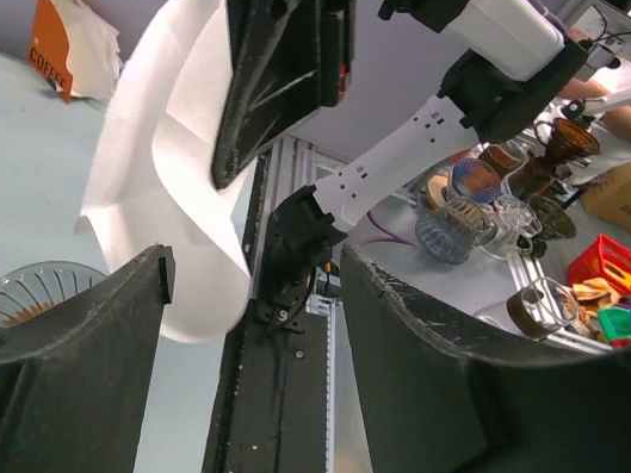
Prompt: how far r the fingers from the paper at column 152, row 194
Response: 4.0 centimetres

